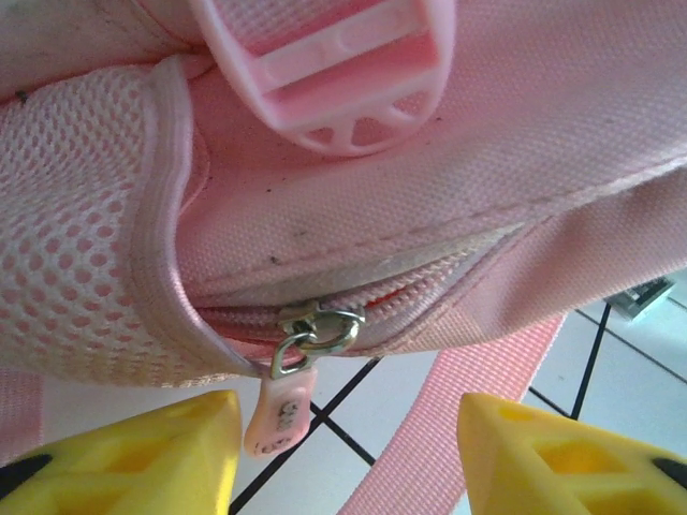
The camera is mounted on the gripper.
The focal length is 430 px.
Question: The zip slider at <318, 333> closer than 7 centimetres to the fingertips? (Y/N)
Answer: Y

